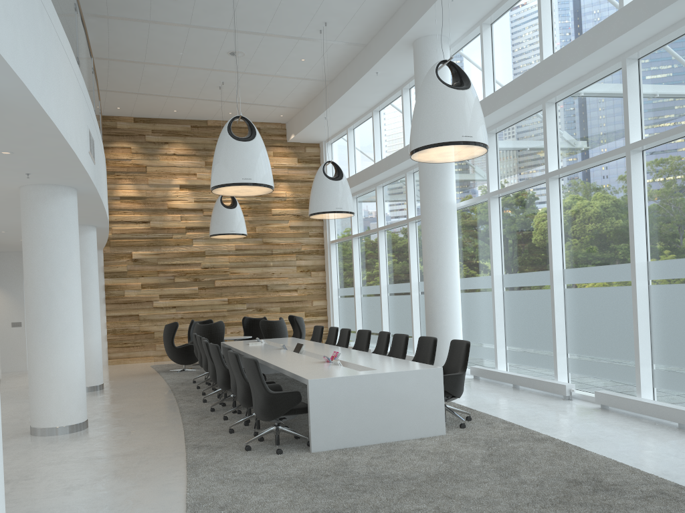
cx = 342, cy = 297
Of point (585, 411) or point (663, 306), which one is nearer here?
point (663, 306)

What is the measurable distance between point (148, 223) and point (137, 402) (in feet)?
26.0

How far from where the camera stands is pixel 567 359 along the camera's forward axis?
8572mm

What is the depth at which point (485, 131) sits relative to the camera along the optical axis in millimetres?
6423

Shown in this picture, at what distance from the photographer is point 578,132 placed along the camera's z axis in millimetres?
8132

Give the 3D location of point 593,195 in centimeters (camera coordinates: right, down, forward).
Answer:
(334, -136, 790)

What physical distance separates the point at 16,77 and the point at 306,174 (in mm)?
13823

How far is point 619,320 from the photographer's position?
7.53m

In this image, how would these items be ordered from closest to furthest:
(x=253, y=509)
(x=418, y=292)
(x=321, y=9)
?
(x=253, y=509) → (x=321, y=9) → (x=418, y=292)

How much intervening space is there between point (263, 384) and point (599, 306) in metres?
4.71

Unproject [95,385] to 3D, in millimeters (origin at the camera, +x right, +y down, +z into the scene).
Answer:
(-4599, 1644, 11038)

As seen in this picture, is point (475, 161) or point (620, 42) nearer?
point (620, 42)

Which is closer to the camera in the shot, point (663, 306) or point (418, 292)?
point (663, 306)

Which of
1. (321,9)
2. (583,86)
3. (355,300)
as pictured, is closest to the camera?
(583,86)

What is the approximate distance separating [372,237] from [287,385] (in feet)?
19.4

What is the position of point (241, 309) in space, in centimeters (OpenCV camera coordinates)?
(-288, 35, 1694)

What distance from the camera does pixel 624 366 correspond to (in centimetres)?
749

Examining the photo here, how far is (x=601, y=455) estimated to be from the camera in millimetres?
5315

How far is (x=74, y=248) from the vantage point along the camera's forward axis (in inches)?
297

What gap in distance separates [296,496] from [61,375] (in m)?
4.20

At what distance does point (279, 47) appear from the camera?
39.8 feet

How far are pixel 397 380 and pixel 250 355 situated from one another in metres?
3.33

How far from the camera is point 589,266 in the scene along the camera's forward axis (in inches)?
317
